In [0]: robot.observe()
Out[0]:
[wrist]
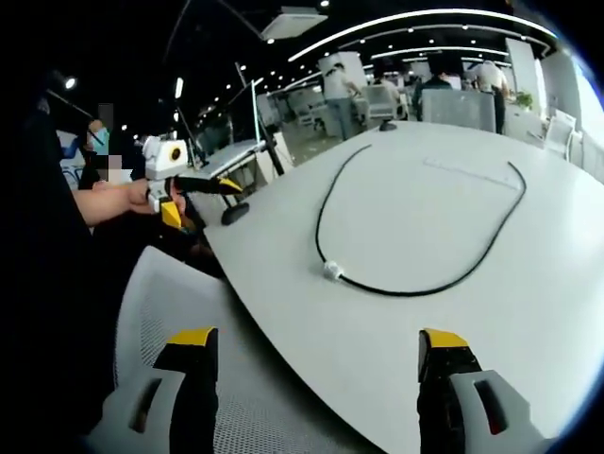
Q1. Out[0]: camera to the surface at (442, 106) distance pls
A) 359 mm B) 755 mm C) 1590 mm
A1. B

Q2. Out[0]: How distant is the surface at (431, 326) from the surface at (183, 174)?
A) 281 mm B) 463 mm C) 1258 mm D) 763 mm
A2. B

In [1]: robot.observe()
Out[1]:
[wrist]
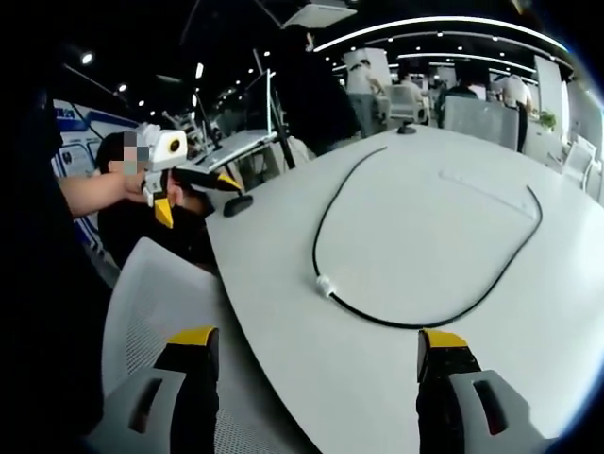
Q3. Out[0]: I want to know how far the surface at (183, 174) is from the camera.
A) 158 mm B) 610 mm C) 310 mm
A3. C

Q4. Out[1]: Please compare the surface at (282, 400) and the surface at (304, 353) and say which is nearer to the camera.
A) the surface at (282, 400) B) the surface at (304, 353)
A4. A

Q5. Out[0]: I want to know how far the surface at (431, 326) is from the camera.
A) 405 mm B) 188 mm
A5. B

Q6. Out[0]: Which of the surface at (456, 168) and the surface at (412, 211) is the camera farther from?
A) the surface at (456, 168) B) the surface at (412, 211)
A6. A

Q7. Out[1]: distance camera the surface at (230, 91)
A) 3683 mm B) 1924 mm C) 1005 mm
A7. A

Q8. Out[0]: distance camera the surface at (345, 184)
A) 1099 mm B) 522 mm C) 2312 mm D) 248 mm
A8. B

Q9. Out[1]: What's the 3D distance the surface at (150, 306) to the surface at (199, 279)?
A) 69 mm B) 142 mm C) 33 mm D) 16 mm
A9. B

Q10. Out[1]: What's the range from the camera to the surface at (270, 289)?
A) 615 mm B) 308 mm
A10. B

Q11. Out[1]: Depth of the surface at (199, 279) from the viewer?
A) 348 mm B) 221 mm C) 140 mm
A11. A

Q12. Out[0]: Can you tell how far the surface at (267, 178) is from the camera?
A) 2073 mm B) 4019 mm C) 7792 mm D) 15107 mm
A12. A

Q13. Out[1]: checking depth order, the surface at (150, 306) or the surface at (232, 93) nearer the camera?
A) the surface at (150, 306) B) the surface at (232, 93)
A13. A

